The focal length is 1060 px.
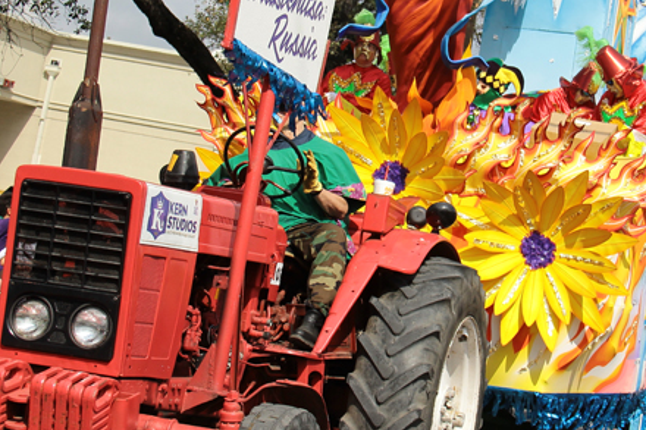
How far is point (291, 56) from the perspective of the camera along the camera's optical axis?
4.18 m

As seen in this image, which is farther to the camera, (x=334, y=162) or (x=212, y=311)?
(x=334, y=162)

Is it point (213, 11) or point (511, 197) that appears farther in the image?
point (213, 11)

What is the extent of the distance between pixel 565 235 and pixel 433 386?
7.29ft

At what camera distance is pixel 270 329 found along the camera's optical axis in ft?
14.7

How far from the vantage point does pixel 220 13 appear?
2061 cm

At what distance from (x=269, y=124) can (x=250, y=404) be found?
1065 mm

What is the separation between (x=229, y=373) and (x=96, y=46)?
18.5ft

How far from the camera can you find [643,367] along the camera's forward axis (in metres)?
7.09

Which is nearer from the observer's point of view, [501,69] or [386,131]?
[386,131]

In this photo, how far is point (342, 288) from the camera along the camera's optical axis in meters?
4.56

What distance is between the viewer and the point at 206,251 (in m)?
4.11

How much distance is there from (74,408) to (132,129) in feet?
92.1

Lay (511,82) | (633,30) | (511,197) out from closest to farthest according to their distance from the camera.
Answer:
1. (511,197)
2. (511,82)
3. (633,30)

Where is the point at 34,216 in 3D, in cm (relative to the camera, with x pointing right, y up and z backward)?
(-103, 0, -391)

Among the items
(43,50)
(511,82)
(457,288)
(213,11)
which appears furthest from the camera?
(43,50)

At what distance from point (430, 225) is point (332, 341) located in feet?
4.80

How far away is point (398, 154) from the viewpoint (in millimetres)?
6448

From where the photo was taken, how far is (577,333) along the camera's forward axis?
626cm

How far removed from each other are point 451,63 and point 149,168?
2464cm

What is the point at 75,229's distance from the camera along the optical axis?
386 centimetres

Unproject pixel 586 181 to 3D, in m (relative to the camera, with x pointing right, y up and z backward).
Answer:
(1.58, 0.20, -6.27)

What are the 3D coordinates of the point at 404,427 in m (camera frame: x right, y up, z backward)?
(0.33, -0.85, -4.25)
